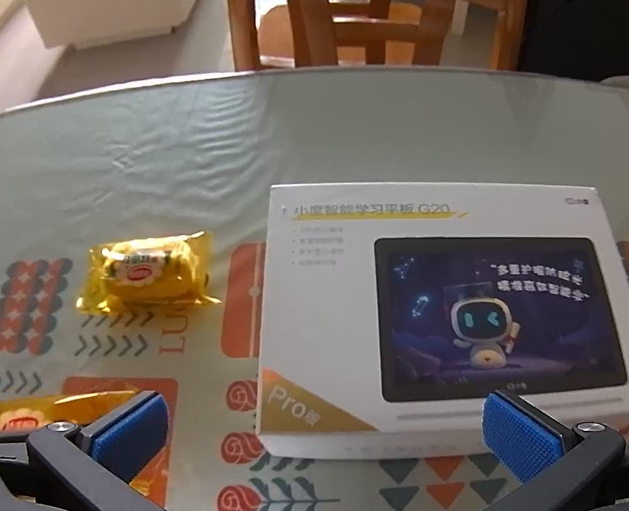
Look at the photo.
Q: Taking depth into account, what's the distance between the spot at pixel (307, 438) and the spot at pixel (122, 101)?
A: 17.5 in
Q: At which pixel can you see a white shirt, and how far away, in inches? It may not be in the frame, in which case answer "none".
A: none
